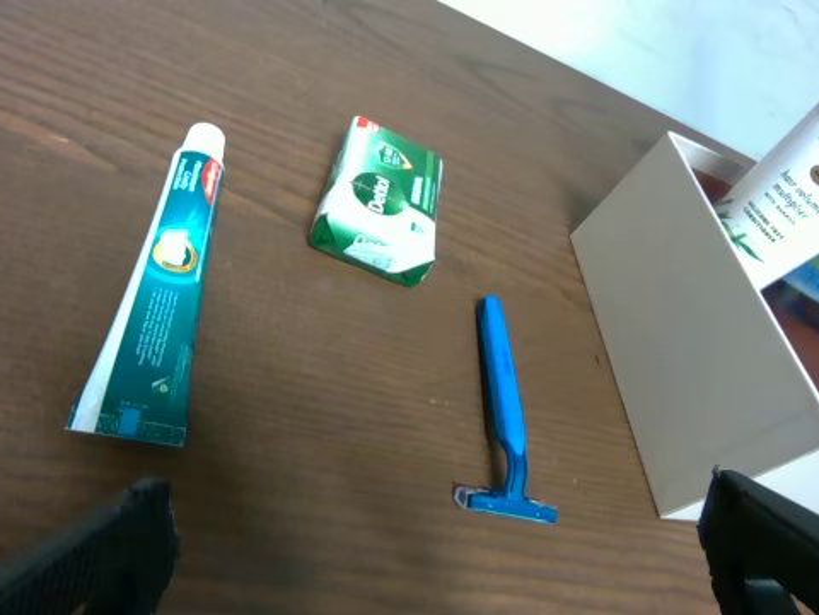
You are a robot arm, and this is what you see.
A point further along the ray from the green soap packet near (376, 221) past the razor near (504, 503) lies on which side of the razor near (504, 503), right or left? Right
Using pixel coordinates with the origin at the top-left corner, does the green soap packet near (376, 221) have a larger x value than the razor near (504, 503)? No
